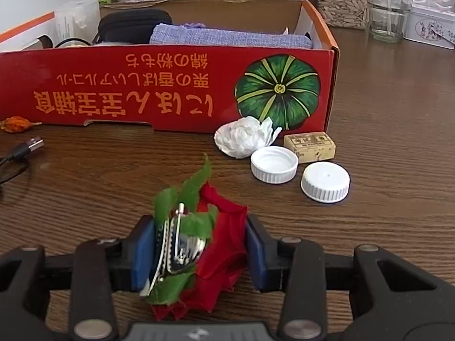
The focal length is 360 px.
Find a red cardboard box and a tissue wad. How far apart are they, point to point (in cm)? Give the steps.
Red cardboard box: pixel (151, 92), depth: about 26.1 cm
Tissue wad: pixel (244, 137), depth: about 23.7 cm
Offset in the image plane: about 7.4 cm
Depth offset = 26.1 - 23.7 = 2.4 cm
Total distance = sqrt(offset in the image plane^2 + depth offset^2) = sqrt(7.4^2 + 2.4^2) = 7.8 cm
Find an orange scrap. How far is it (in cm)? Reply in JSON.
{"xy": [15, 124], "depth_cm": 28.8}
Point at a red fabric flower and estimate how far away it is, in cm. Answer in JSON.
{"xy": [216, 238], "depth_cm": 12.5}
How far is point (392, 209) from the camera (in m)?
0.191
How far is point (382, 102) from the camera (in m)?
0.318
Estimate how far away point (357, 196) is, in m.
0.203
